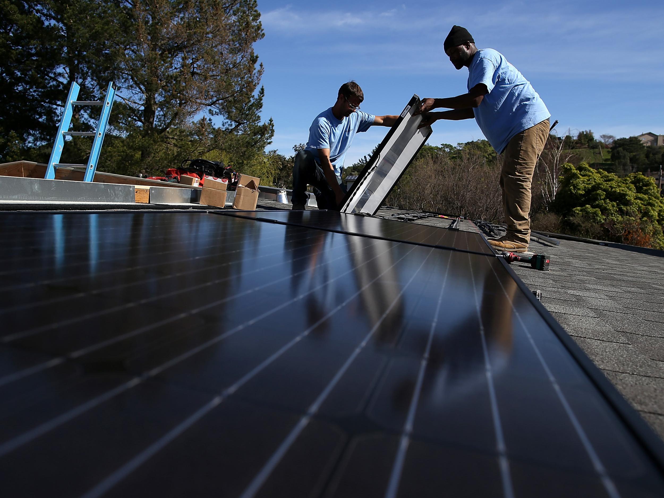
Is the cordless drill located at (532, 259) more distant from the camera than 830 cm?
no
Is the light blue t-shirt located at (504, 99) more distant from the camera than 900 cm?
no
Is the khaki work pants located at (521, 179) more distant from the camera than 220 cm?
yes
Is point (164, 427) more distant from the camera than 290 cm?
no
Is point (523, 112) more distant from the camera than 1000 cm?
no
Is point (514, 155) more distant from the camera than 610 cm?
no
